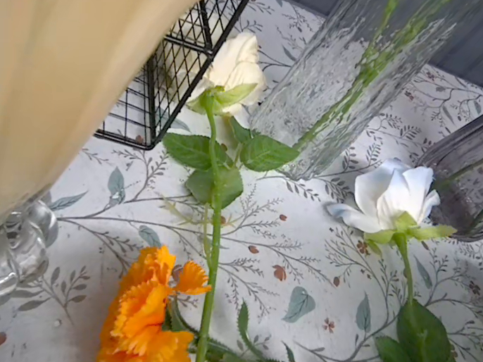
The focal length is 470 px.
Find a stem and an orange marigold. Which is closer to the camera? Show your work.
Stem: at (214, 250), depth: about 30.0 cm
Orange marigold: at (143, 353), depth: about 22.7 cm
Depths: 22.7 < 30.0
Closer to the camera: orange marigold
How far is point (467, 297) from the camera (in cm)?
43.6
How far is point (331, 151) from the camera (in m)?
0.378
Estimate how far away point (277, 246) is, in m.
0.347
